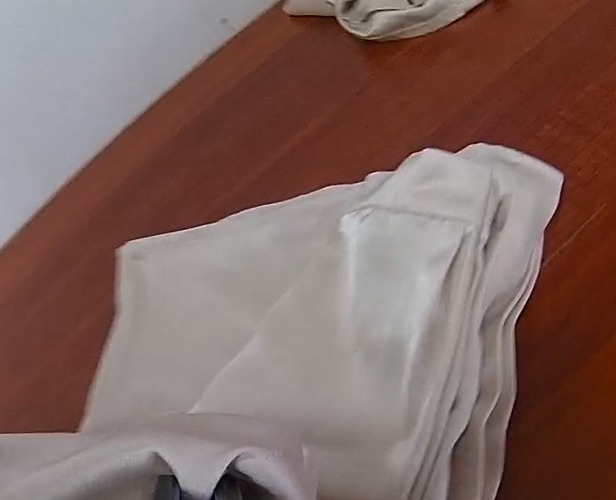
Query: Estimate the camera's range to pixel 579,468.
Result: around 21.6 cm
Query: 100 cm — is pixel 97,80 closer than that to the camera?
Result: yes
Query: Roughly how far is pixel 360,383 from pixel 579,142 in the actual scene?
Result: around 19.8 cm
Query: Measure how far pixel 377,148 and pixel 323,421 are from each other.
Result: around 20.6 cm
Query: How far away does pixel 360,383 sit from the point where this was shot?
Result: around 26.7 cm
Query: Which of pixel 192,53 and pixel 579,142 is at the front, depth-wise?
Result: pixel 579,142
Query: how far away is pixel 97,80 from pixel 192,53
Result: around 10.7 cm
Query: Relative to the camera, is pixel 323,421 nearer than pixel 377,148?
Result: yes
